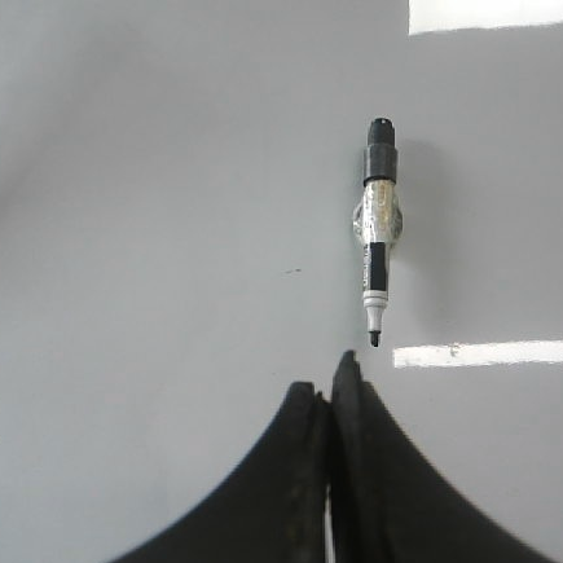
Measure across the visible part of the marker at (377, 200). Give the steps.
Actual size ≈ 13.5 cm
Edges: (377, 119), (377, 346)
Apparent size = 346 - 119 = 227 px
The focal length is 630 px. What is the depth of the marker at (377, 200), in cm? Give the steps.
Distance = focal length × actual size / apparent size = 630 × 13.5 / 227 = 37.5 cm
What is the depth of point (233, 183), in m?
0.40
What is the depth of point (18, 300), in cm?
38.5
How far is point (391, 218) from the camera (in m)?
0.37
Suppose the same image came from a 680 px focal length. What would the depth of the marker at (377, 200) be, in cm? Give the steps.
Distance = focal length × actual size / apparent size = 680 × 13.5 / 227 = 40.4 cm
